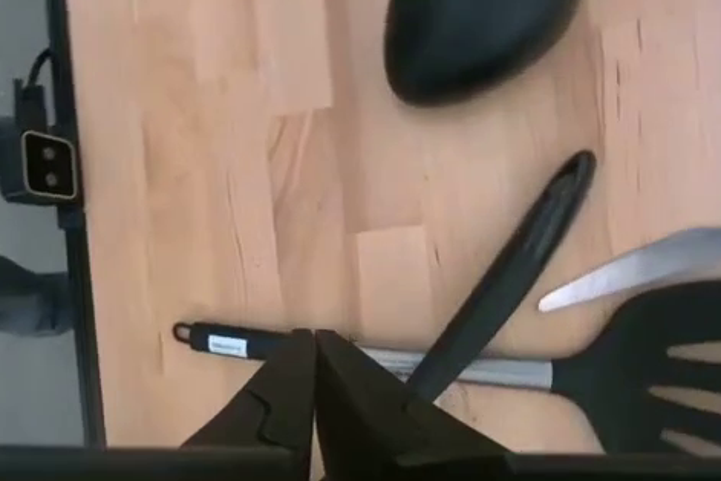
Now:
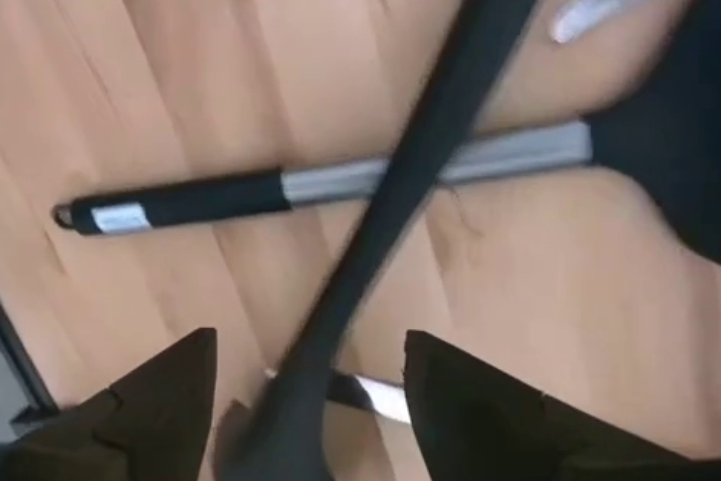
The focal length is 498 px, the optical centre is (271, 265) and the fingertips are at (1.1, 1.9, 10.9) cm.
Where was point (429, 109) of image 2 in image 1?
[455, 331]
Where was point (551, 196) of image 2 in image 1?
[526, 405]
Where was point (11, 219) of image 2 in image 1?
[138, 323]
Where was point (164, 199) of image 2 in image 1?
[264, 341]
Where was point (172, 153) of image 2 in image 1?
[275, 310]
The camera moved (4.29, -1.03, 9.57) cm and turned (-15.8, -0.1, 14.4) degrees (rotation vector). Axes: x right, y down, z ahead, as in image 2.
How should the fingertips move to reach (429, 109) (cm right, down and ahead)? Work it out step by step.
Same point in image 1: (455, 331)
Lens distortion: small
Corrected for the turn = (455, 331) rotated by (15.8, 0.1, -14.4) degrees = (452, 145)
Parallax in y = 145 - 109 = 36 px
Pixels from centre = 145 - 265 = -120 px
Depth = (focal length · move down - pixels from centre · move ahead) / parallax = (498 · (-1.03) - (-120) · 9.57) / 36 = (-512.94 - (-1148.4)) / 36 = 635.46 / 36 = 17.7 cm
Right of the camera = (x - centre x) · depth / focal length = (429 - 271) · 17.7 / 498 = 5.6 cm
Down from the camera = (y - centre y) · depth / focal length = (109 - 265) · 17.7 / 498 = -5.5 cm
From the fingertips = (right, down, depth) - fingertips = (5.6, -5.5, 17.7) - (1.1, 1.9, 10.9) = (4.5, -7.4, 6.8) cm
If I closed now, would that point be between the fingertips? no
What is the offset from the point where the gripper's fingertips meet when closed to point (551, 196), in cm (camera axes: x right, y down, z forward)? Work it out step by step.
Same point in image 1: (526, 405)
Lens distortion: small
Corrected for the turn = (526, 405) rotated by (15.8, 0.1, -14.4) degrees = (531, 200)
Parallax in x = 531 - 551 = -20 px
Pixels from centre = 531 - 271 = 260 px
Depth = (focal length · move right - pixels from centre · move ahead) / parallax = (498 · 4.29 - 260 · 9.57) / (-20) = (2136.42 - 2488.2) / (-20) = -351.78 / (-20) = 17.6 cm
Right of the camera ≈ 10.1 cm
Down from the camera ≈ -2.4 cm
From the fingertips = (right, down, depth) - fingertips = (10.1, -2.4, 17.6) - (1.1, 1.9, 10.9) = (9.0, -4.3, 6.7) cm
If I closed now, would that point be between the fingertips? no
